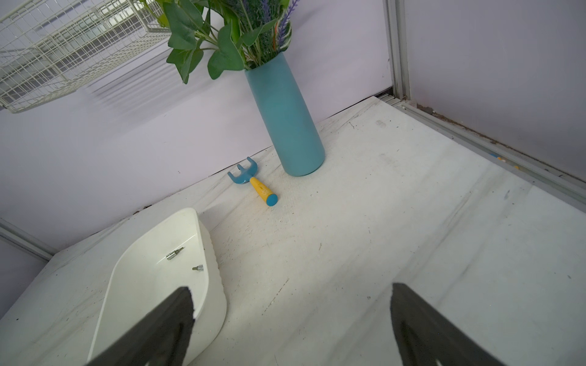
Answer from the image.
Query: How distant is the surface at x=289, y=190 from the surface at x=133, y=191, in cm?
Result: They're about 49.8 cm apart.
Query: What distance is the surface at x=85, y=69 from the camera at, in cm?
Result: It's about 45.6 cm away.
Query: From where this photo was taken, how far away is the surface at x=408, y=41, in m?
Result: About 0.480 m.
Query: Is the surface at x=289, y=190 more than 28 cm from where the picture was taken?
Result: yes
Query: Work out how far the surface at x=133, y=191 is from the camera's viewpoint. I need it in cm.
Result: That's 61.1 cm.
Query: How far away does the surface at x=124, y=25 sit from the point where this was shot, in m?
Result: 0.422 m or so.
